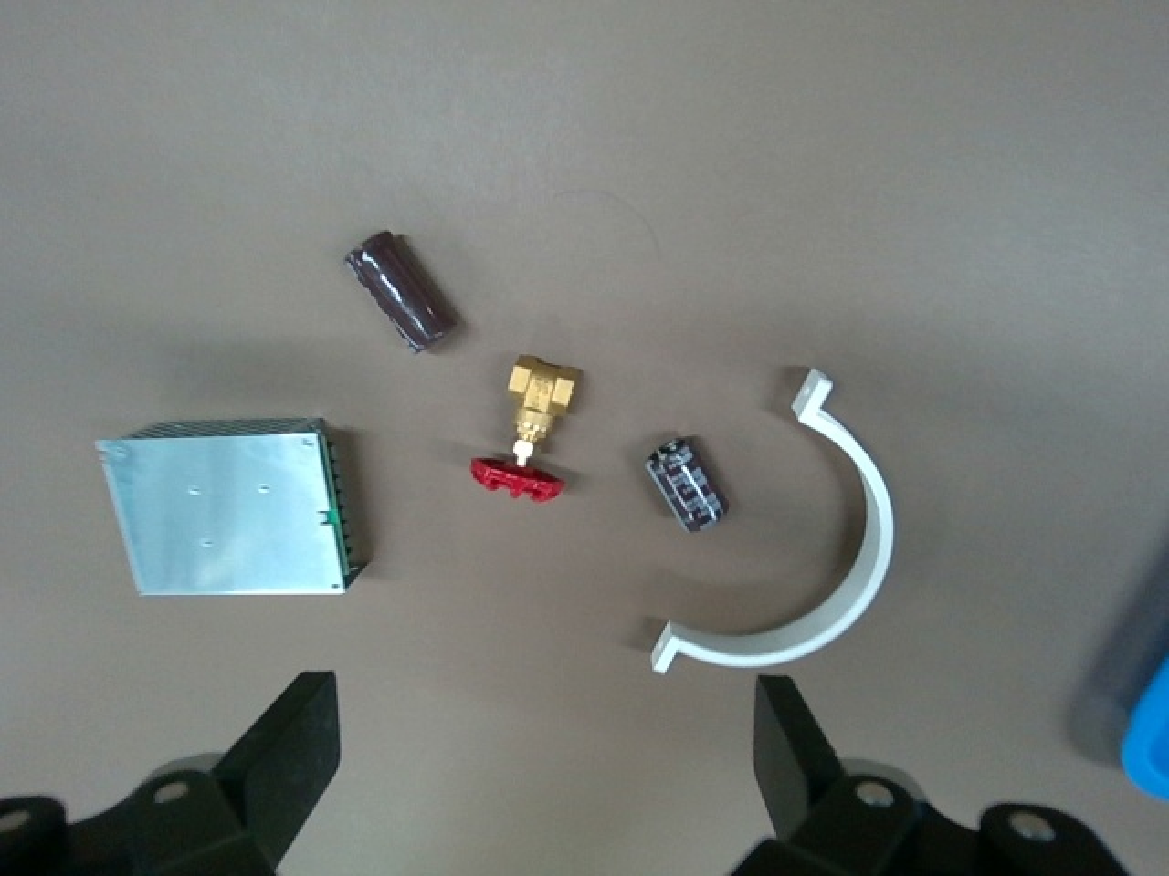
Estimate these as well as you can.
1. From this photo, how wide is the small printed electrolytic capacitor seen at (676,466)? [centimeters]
3 centimeters.
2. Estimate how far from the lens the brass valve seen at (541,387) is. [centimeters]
38 centimeters.
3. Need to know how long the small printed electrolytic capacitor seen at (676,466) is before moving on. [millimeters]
51 millimeters.
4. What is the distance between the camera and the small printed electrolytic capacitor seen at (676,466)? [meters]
0.38 meters.
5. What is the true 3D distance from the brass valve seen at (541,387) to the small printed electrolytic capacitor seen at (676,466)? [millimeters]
84 millimeters.
